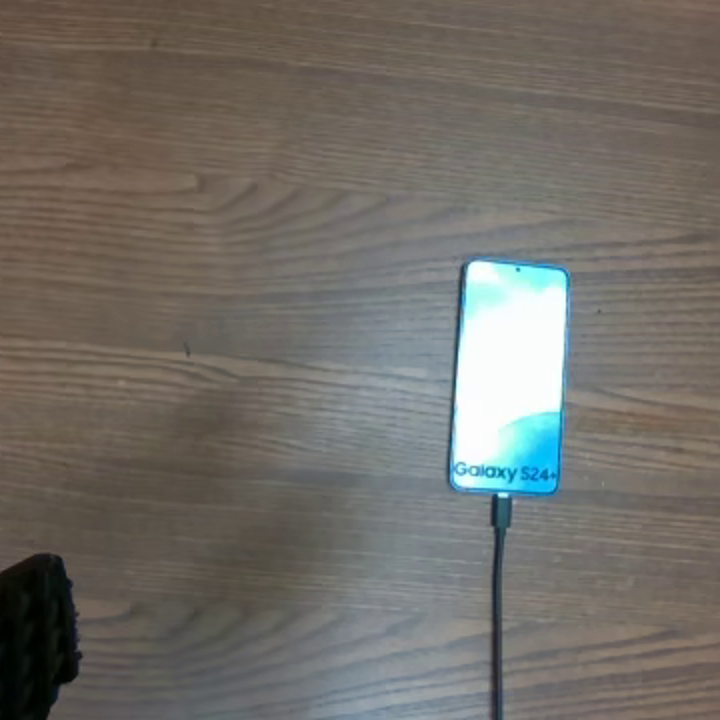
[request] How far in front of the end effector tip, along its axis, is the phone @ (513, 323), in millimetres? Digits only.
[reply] 344
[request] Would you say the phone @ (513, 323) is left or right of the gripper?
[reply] right
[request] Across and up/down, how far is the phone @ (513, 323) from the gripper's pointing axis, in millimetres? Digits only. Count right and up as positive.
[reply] 86, -101
